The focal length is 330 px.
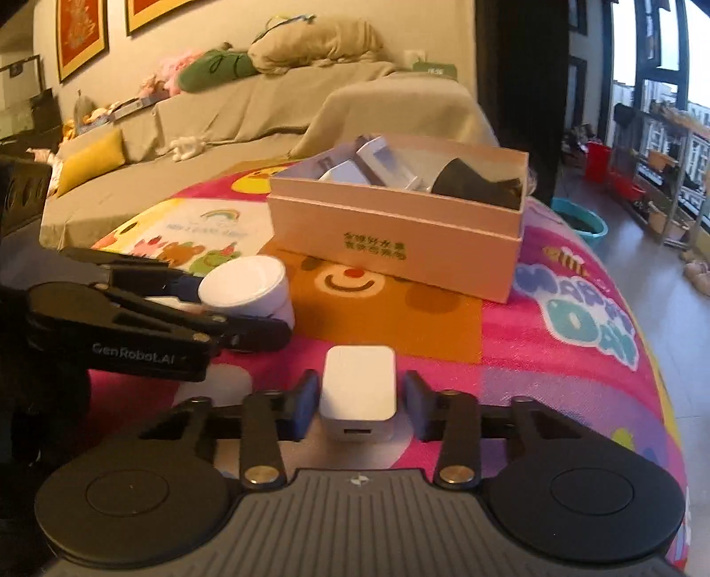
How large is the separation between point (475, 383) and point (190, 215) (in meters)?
0.375

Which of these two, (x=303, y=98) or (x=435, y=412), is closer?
(x=435, y=412)

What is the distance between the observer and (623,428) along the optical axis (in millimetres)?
136

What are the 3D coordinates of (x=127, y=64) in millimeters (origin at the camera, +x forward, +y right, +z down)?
(1132, -1295, -1316)

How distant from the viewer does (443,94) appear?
44.9cm

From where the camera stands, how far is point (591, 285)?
9.43 inches

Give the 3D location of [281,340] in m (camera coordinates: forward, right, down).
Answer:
(0.182, -0.044, 0.022)

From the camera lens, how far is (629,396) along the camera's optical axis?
0.157 meters

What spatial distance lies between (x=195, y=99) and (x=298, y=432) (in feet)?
4.844

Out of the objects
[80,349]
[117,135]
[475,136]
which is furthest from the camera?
[117,135]

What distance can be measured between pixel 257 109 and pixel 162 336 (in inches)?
49.19

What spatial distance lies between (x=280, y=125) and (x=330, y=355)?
1188 mm

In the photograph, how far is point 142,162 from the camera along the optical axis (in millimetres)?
1214

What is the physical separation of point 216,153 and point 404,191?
1017 millimetres

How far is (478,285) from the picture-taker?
215mm

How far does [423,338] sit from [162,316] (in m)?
0.145

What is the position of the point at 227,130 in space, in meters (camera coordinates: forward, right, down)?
(1.132, -0.530, -0.684)

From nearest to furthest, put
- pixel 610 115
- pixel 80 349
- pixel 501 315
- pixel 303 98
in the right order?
pixel 80 349 → pixel 501 315 → pixel 303 98 → pixel 610 115

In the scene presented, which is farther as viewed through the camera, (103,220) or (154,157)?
(154,157)

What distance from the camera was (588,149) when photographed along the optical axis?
2.072 meters

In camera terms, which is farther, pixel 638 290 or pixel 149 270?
pixel 638 290

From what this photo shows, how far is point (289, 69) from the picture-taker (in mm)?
979

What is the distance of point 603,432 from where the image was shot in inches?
5.30
